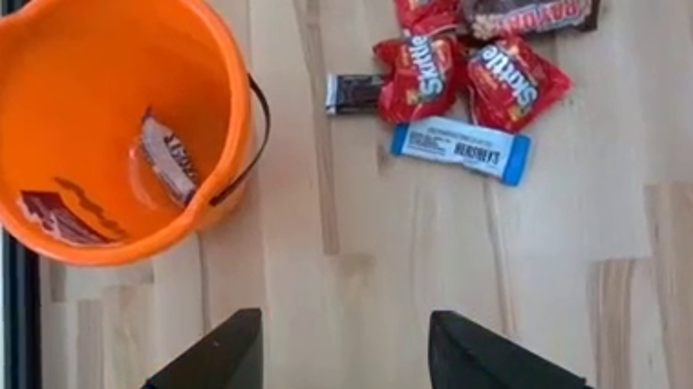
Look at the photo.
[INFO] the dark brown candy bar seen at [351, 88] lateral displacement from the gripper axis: right: 0.031 metres
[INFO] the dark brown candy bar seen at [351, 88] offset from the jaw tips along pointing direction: 0.344 metres
